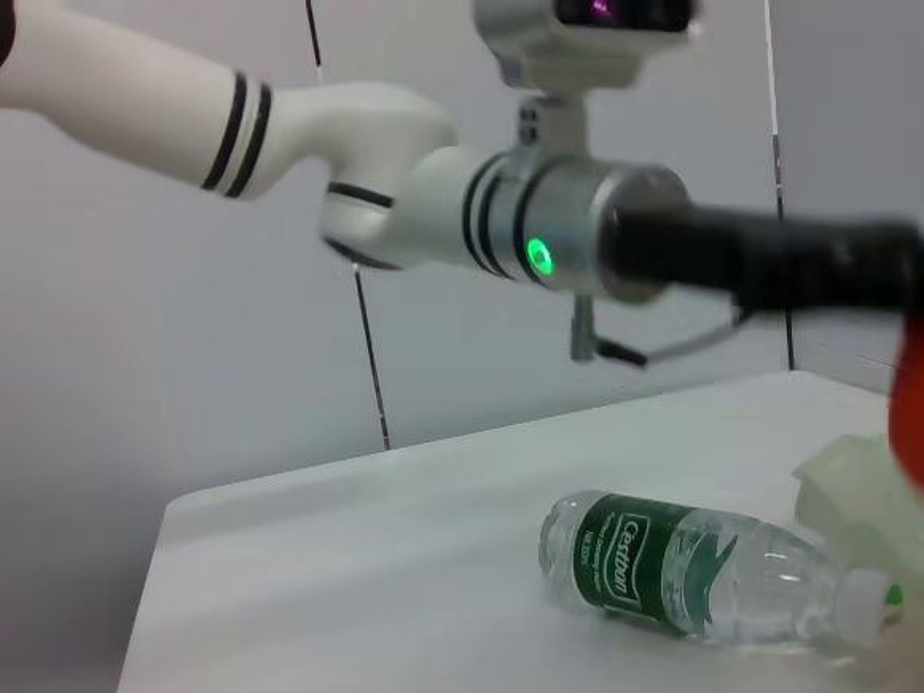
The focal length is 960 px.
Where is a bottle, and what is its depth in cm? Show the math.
Position in the image: (724, 577)
Endpoints: (540, 536), (895, 615)
Size in the image = √((895 − 540)² + (615 − 536)²) = 364 px
Actual size ≈ 18.5 cm
Depth = focal length × actual size / size in the image = 960 × 18.5 / 364 = 48.8 cm
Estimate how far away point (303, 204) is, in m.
0.857
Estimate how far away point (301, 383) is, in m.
0.889
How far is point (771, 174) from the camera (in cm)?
93.3
